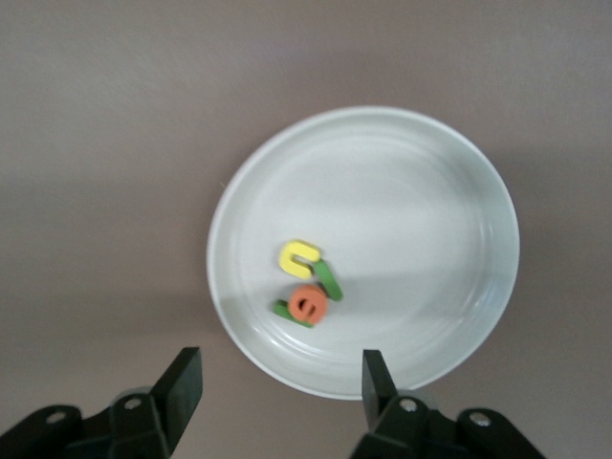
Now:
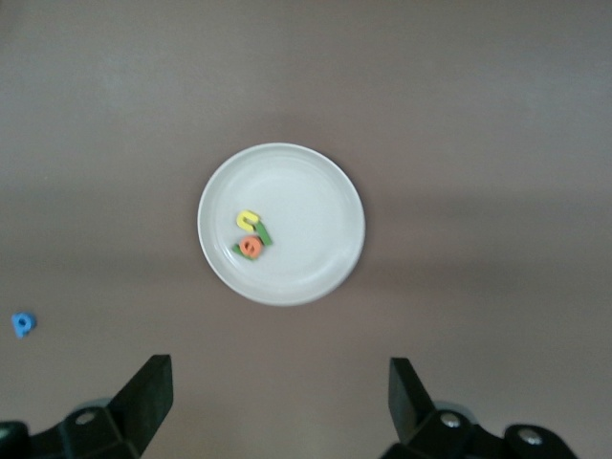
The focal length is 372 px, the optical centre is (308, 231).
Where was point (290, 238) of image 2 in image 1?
[376, 283]
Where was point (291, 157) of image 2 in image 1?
[379, 134]
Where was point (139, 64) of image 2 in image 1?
out of view
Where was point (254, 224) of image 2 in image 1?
[312, 264]
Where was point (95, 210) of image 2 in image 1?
[17, 260]
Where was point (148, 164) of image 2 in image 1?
[106, 169]
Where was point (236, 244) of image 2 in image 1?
[281, 301]
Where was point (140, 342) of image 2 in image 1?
out of view
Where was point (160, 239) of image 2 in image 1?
[141, 301]
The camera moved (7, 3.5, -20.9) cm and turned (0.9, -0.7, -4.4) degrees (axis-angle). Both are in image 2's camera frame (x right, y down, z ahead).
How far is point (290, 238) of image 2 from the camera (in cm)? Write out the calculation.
Match in image 1: (376, 283)
Lens distortion: small
Without the rotation = (376, 283) rotated by (-0.9, 0.7, 4.4) degrees = (376, 294)
Shift in x = 376 - 290 = 86 px
Pixels from centre = 376 - 308 = 68 px
Depth = (focal length * move right - pixels from centre * move ahead) / shift = (372 * 7 - 68 * (-20.9)) / 86 = (2604 - (-1421.2)) / 86 = 4025.2 / 86 = 46.8 cm
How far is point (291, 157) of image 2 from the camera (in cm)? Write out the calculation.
Match in image 1: (379, 134)
Lens distortion: small
Without the rotation = (379, 134) rotated by (-0.9, 0.7, 4.4) degrees = (390, 146)
Shift in x = 390 - 291 = 99 px
Pixels from centre = 390 - 308 = 82 px
Depth = (focal length * move right - pixels from centre * move ahead) / shift = (372 * 7 - 82 * (-20.9)) / 99 = (2604 - (-1713.8)) / 99 = 4317.8 / 99 = 43.6 cm
